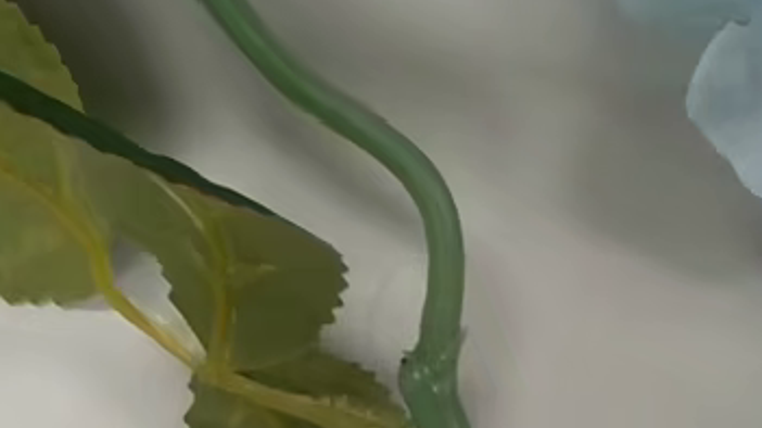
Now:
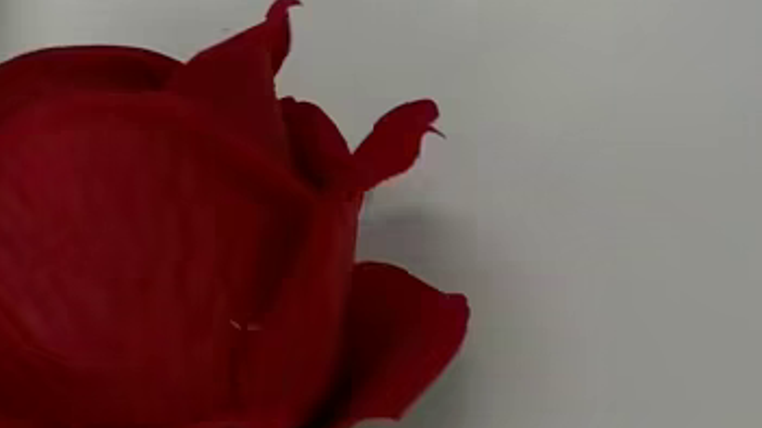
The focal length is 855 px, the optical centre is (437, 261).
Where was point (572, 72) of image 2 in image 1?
out of view
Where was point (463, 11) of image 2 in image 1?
out of view
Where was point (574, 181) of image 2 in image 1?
out of view
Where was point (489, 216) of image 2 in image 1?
out of view
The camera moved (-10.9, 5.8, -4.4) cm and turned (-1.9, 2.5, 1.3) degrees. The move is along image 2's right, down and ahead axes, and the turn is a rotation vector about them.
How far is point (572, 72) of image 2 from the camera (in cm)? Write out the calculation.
Match in image 1: out of view, so can't triangulate
Depth: about 16.5 cm
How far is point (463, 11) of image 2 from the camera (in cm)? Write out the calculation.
Match in image 1: out of view, so can't triangulate
Depth: about 16.5 cm
